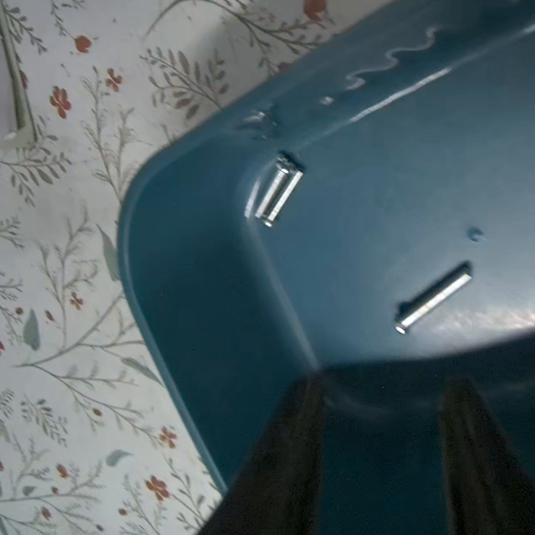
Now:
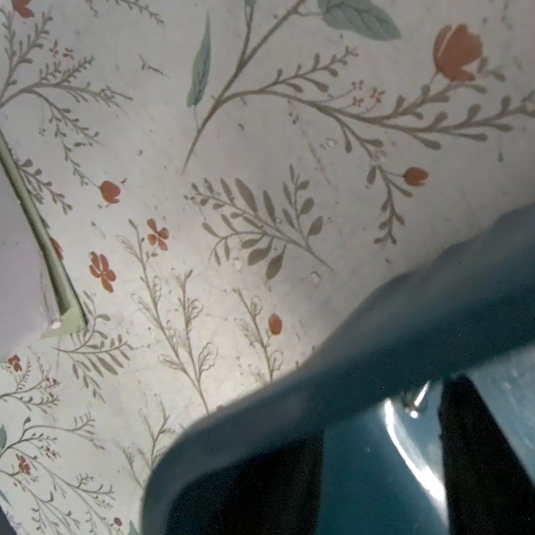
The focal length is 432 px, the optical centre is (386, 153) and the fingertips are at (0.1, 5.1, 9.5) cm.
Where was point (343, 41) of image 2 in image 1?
out of view
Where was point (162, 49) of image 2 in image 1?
out of view
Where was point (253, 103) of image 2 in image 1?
[200, 6]
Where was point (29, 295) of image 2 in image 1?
out of view
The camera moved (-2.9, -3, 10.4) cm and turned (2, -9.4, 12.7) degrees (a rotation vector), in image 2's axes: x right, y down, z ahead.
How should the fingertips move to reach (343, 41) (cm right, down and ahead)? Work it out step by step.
Same point in image 1: out of view, so can't triangulate
Estimated depth: about 11.6 cm
Right of the camera: about -1.1 cm
Down from the camera: about -2.8 cm
Offset = (right, down, depth) - fingertips = (-1.1, -2.8, 11.6) - (0.1, 5.1, 9.5) = (-1.2, -7.9, 2.1) cm
Would the fingertips close on that exact spot? no
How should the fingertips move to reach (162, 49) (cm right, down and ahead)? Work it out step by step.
Same point in image 1: out of view, so can't triangulate
Estimated depth: about 14.6 cm
Right of the camera: about -7.6 cm
Down from the camera: about -3.3 cm
Offset = (right, down, depth) - fingertips = (-7.6, -3.3, 14.6) - (0.1, 5.1, 9.5) = (-7.7, -8.4, 5.1) cm
Would the fingertips close on that exact spot? no
